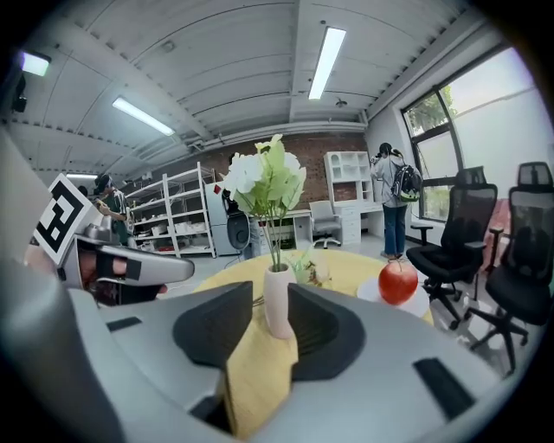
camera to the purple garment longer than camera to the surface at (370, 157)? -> Not found.
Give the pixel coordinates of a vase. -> (277, 304)
